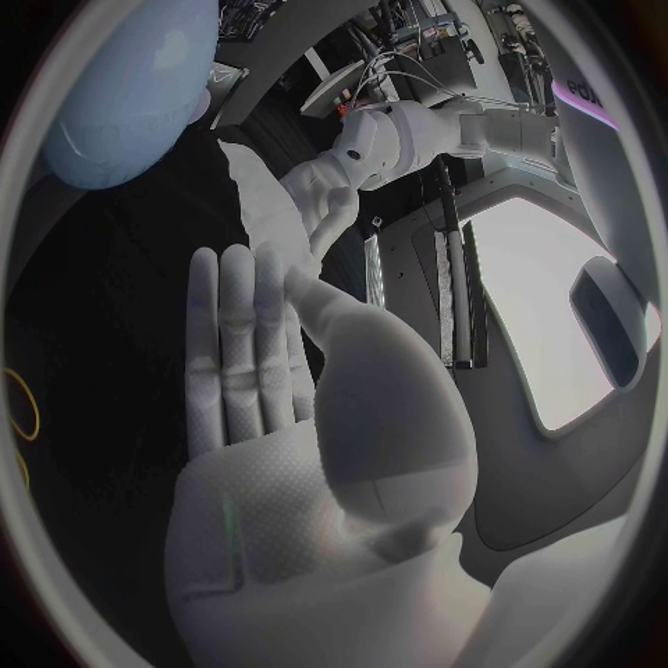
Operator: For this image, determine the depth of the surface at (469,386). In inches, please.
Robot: That's 43.4 inches.
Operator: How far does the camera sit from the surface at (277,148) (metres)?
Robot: That's 1.244 metres.
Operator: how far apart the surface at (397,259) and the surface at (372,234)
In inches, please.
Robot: That's roughly 33.1 inches.
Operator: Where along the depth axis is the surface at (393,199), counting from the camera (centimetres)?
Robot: 244.9 centimetres or so.
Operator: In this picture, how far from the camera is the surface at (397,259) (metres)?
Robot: 2.174 metres.
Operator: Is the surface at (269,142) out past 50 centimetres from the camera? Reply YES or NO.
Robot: YES
